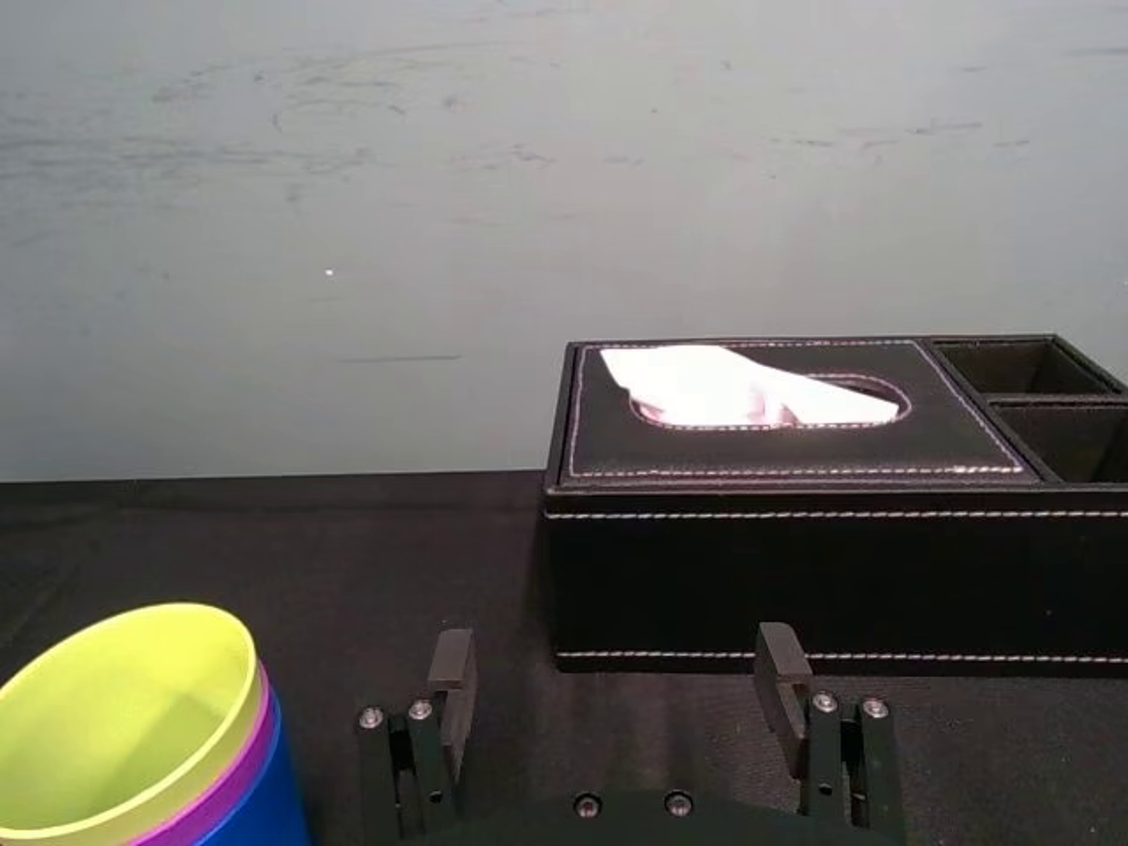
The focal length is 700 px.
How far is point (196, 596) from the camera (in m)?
0.342
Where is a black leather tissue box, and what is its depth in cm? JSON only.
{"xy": [945, 538], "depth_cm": 24.3}
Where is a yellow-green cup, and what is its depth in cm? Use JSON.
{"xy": [131, 714], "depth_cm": 19.7}
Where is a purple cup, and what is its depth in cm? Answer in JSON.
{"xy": [230, 788], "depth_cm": 16.3}
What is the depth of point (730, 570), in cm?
25.7
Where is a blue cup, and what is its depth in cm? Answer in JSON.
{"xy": [268, 818], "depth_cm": 17.8}
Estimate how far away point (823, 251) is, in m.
0.592
